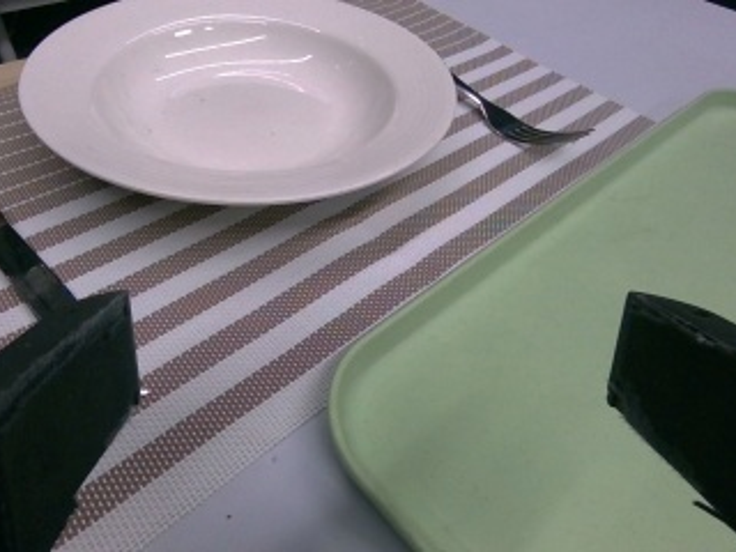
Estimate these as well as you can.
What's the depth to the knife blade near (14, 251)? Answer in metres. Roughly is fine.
0.19

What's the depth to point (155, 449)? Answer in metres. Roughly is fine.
0.15

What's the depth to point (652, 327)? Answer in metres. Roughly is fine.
0.08

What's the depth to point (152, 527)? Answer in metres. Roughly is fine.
0.14

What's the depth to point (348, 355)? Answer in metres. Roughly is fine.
0.17

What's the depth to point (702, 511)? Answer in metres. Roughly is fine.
0.17

